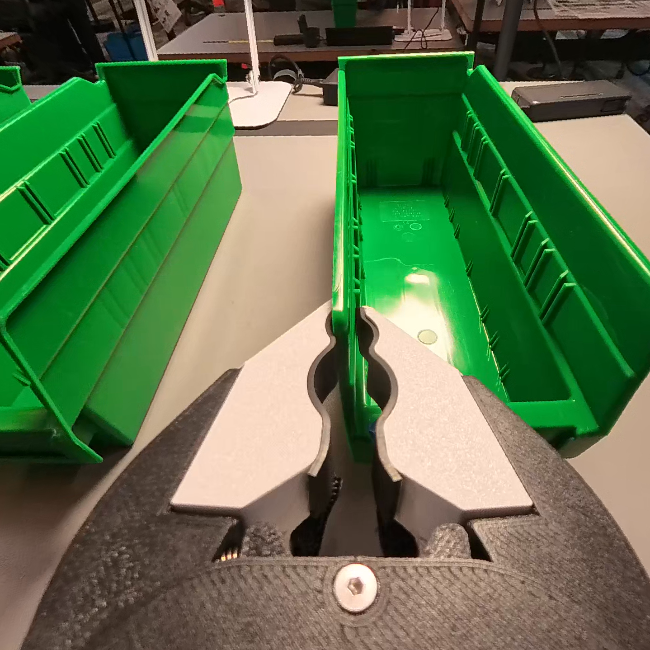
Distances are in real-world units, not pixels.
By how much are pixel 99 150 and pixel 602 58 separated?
190.2 centimetres

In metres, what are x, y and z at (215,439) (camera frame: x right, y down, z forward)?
(-0.022, 0.024, 0.078)

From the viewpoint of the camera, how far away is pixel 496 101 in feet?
0.75

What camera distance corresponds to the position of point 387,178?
0.35 meters

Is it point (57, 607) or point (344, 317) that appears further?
point (344, 317)

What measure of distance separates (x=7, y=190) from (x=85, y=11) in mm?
4316

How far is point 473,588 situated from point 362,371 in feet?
0.36

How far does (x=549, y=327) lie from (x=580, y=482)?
0.373 ft

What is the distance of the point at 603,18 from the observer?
1.22 metres

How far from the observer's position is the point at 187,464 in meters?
0.07

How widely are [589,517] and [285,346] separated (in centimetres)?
8.0

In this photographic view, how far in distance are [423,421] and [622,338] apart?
0.303ft

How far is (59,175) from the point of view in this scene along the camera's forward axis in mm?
269

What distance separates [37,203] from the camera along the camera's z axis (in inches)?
9.78

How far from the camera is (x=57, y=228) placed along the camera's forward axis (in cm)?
26.0

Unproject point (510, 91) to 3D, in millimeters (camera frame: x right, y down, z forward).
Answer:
(264, -326, 504)

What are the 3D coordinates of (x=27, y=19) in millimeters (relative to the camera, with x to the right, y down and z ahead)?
(-2145, -2217, 2977)

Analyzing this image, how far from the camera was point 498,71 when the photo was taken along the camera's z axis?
53.0 centimetres

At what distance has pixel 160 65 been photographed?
12.18 inches

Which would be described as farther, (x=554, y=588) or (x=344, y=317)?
(x=344, y=317)
